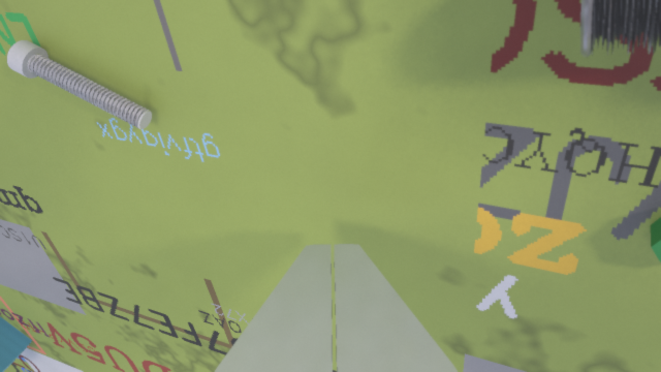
Report the depth value at the spot at column 227, row 320. Use metres.
Answer: 0.209 m.
Distance from camera to the spot at column 88, row 269 minus distance to the bolt @ column 75, row 83: what is it in metres?
Answer: 0.089 m.
From where this photo was taken, how far away is the spot at column 153, row 371 in metres?
Answer: 0.281 m.
Which has more distance from the camera: the spot at column 266, row 291 or the spot at column 276, row 221?
Answer: The spot at column 266, row 291.
please estimate depth for the spot at column 432, row 253
Use metres.
Answer: 0.137 m.
